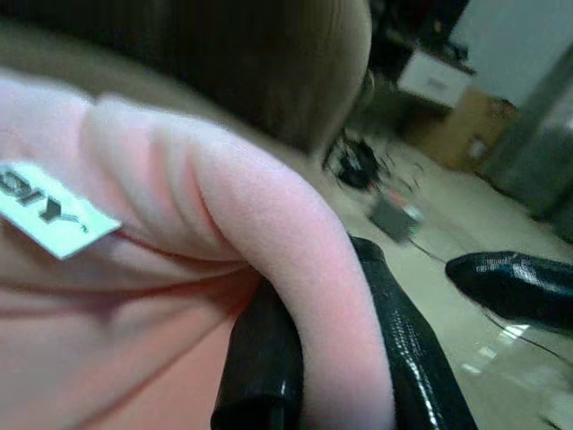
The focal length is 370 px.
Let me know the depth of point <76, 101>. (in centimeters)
9.2
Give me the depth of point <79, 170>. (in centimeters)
8.3
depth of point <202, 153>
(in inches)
2.8
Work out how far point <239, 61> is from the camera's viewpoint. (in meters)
0.533
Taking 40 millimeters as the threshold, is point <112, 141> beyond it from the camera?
Yes.
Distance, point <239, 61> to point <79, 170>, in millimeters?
498
